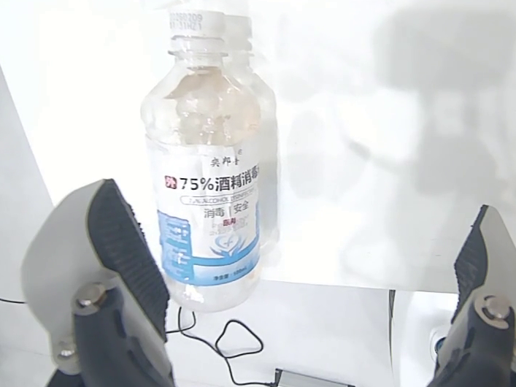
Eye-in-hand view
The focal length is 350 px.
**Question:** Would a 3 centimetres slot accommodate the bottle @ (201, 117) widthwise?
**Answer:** No.

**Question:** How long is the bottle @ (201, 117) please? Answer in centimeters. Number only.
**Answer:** 17.5

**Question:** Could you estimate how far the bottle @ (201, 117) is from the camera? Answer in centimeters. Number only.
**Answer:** 18.3

